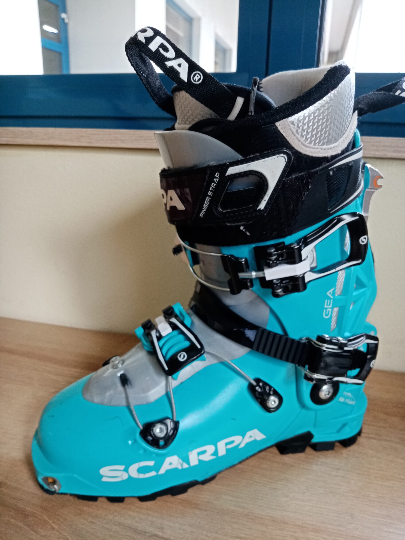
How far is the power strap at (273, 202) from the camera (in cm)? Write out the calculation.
Edges: (166, 214), (361, 180)
Physical span ≈ 13.5 cm
Span in the image = √((361 − 166)² + (214 − 180)²) = 198 px
Focal length ≈ 410 px
Depth = focal length × physical span / span in the image = 410 × 13.5 / 198 = 28.0 cm
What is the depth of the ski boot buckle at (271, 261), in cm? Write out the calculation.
Edges: (184, 248), (364, 219)
Physical span ≈ 11.8 cm
Span in the image = √((364 − 184)² + (248 − 219)²) = 182 px
Depth = focal length × physical span / span in the image = 410 × 11.8 / 182 = 26.6 cm
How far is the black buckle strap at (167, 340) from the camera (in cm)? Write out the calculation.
Edges: (148, 319), (182, 368)
Physical span ≈ 4.2 cm
Span in the image = √((182 − 148)² + (368 − 319)²) = 60 px
Depth = focal length × physical span / span in the image = 410 × 4.2 / 60 = 28.7 cm
